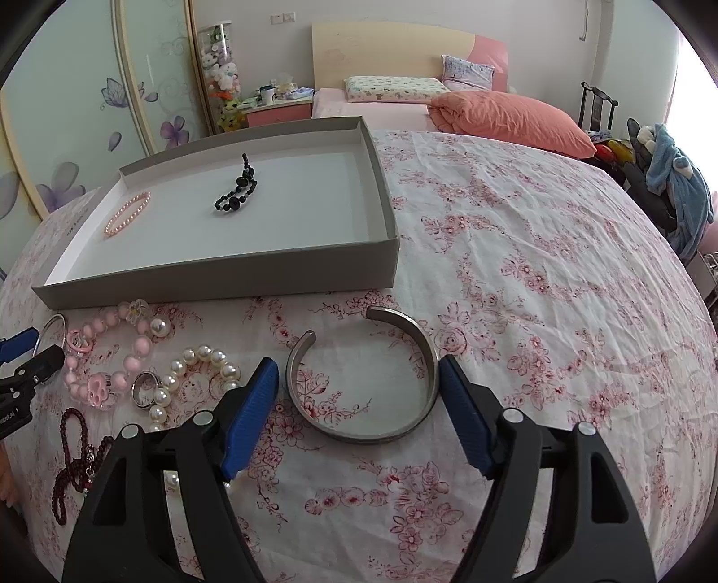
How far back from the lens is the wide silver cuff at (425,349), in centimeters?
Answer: Approximately 12.6 centimeters.
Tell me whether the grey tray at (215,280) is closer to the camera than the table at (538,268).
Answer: Yes.
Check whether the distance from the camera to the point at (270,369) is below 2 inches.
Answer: No.
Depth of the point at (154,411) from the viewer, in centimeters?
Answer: Somewhere near 10.0 centimeters.
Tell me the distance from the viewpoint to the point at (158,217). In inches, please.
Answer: The camera is 8.1 inches from the point at (158,217).
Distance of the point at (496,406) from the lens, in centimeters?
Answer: Roughly 7.8 centimeters.
